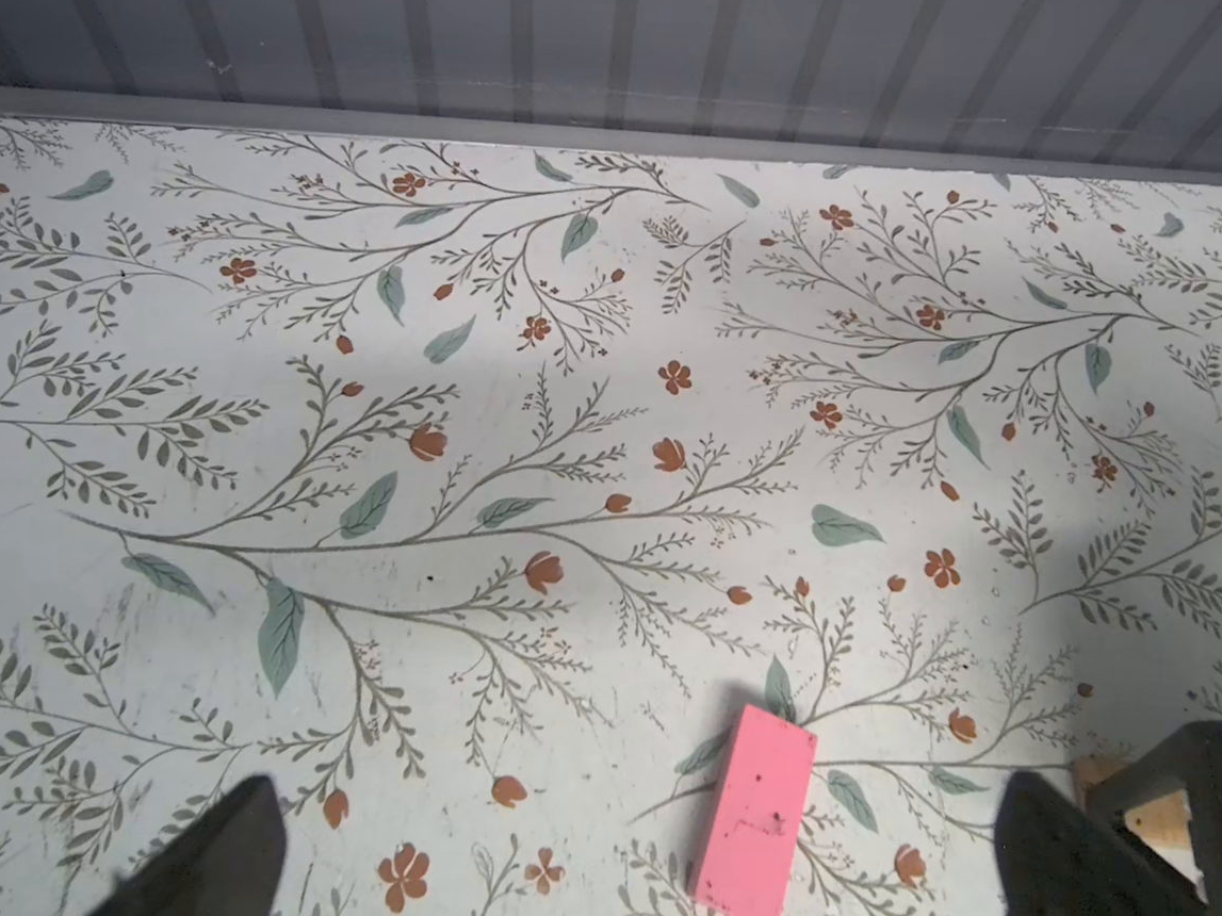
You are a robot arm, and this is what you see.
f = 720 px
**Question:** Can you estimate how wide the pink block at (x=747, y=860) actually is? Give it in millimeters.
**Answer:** 29 millimeters

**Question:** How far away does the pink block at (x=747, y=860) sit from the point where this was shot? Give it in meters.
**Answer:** 0.237 meters

